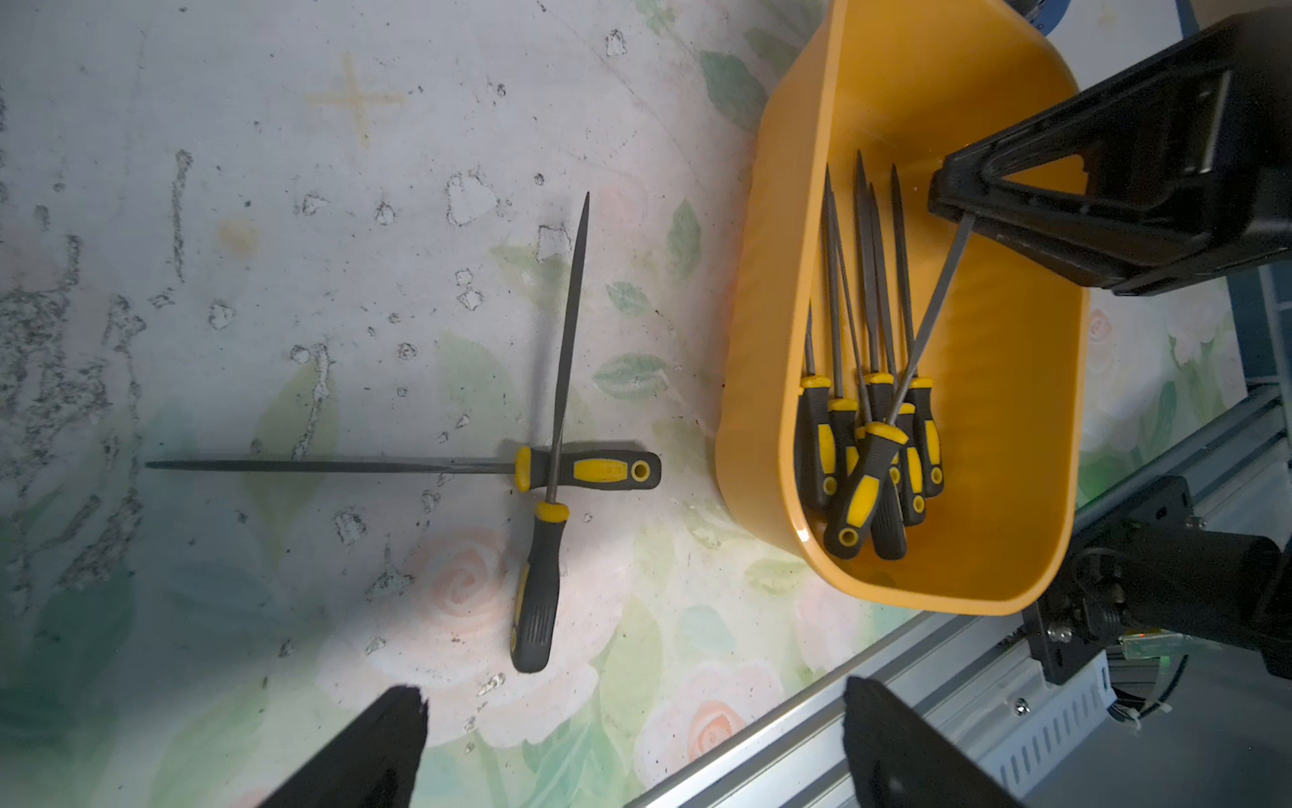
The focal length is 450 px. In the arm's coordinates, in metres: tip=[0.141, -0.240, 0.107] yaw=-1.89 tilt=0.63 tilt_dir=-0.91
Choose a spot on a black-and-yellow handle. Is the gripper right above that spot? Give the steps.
Black-and-yellow handle: pixel (540, 576)
Going straight down, the gripper lands at: (554, 577)
Gap right in the image ≈ -0.006 m
Gap up in the image ≈ 0.001 m
Image right, in the arm's axes = (cos(yaw), sin(yaw)) = (cos(-1.89), sin(-1.89)) = (-0.314, -0.949)
Image up, in the arm's axes = (-sin(yaw), cos(yaw)) = (0.949, -0.314)
Move = gap right · image right + gap up · image up = -0.006 · (-0.314, -0.949) + 0.001 · (0.949, -0.314) = (0.003, 0.005) m
Goal = tip + move = (0.141, -0.240) + (0.003, 0.005) = (0.144, -0.235) m
Length of the move = √(0.003² + 0.005²) = 0.006 m
Lined up (within 0.02 m)? 0.006 < 0.02, so yes
